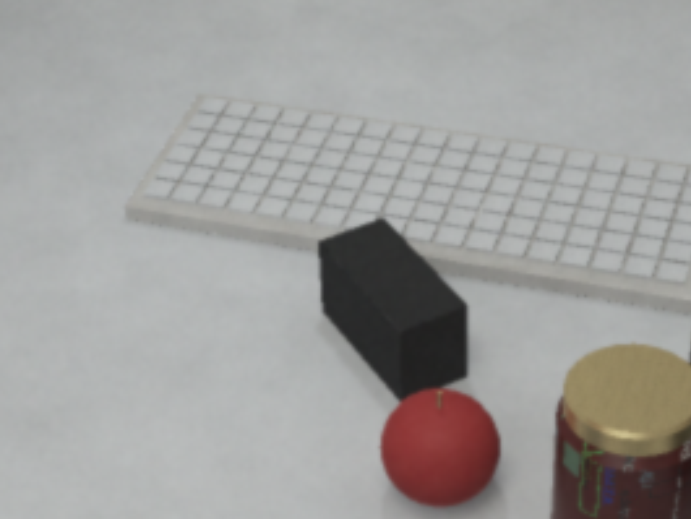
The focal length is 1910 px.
* **sensor-to-keyboard at (x=444, y=199) distance (mm):** 1182
* **sensor-to-pixel (x=436, y=118) distance (mm):** 1281
* **sensor-to-pixel (x=431, y=371) distance (mm):** 1060
